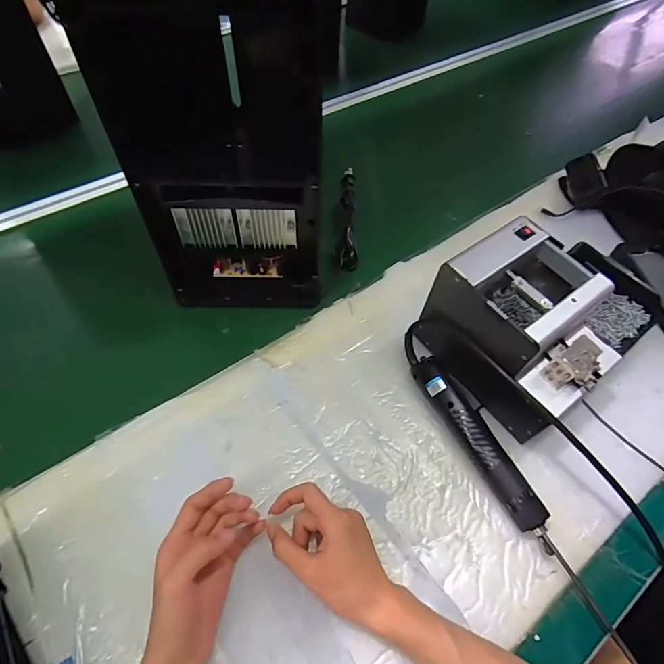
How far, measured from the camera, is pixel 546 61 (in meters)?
1.384

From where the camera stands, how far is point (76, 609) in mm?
369

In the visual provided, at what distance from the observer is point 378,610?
1.107 feet

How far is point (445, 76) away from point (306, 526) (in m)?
0.967

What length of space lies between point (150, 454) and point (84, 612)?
0.458 feet

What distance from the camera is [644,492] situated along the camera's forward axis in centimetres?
45.1

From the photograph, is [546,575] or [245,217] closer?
[546,575]

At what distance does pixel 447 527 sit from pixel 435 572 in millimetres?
43

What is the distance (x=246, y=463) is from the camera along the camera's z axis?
444 millimetres

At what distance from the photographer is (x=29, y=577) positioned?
0.379 metres

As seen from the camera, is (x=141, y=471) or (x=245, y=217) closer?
(x=141, y=471)

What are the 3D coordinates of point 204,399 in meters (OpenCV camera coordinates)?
(-0.143, 0.075, 0.475)

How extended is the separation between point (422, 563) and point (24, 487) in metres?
0.400

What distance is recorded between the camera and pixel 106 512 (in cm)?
41.2

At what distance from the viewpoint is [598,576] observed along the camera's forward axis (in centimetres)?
41.1

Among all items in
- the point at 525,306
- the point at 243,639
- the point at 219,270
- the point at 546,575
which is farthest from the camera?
the point at 219,270

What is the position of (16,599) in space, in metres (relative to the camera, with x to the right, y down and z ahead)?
(-0.272, 0.231, 0.366)

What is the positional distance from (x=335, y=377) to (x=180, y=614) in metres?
0.271

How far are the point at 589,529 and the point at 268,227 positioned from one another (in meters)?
0.472

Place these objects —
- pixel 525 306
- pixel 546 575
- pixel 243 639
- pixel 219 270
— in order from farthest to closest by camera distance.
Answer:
1. pixel 219 270
2. pixel 525 306
3. pixel 546 575
4. pixel 243 639

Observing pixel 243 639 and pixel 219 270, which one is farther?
pixel 219 270

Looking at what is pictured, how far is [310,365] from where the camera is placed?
51.1cm

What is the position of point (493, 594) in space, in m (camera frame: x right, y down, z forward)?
(0.151, 0.244, 0.394)
